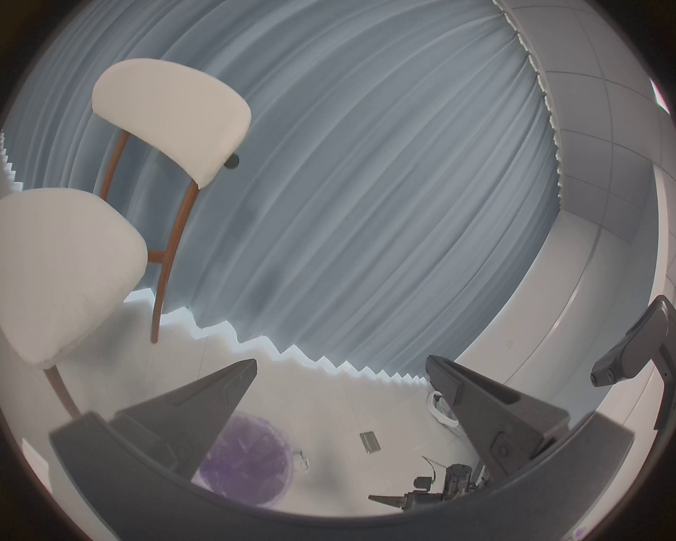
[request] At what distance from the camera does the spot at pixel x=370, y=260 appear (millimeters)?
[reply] 726 millimeters
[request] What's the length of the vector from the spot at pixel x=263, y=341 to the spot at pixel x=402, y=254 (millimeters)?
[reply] 813 millimeters
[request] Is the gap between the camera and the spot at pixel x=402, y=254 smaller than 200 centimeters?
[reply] yes
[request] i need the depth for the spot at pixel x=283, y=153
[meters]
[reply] 0.488 meters
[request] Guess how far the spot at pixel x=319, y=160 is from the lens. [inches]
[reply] 20.7 inches
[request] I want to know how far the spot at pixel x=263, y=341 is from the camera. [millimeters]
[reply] 870 millimeters
